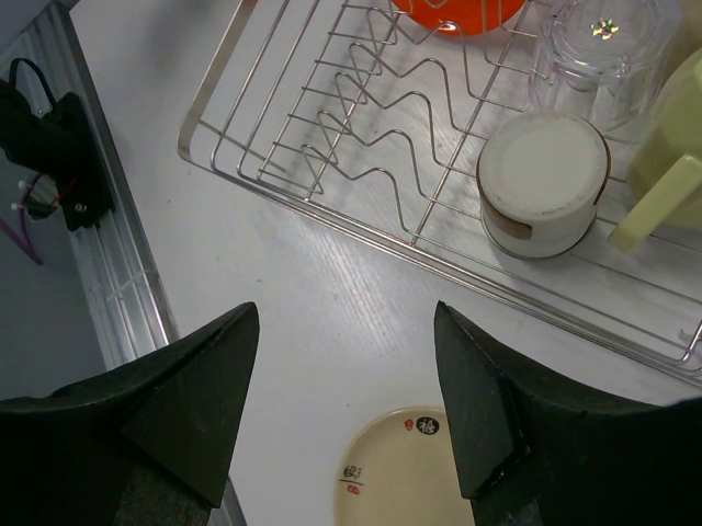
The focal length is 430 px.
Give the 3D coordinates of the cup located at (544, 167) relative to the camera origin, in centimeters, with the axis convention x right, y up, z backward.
[9.9, 5.0, -23.0]
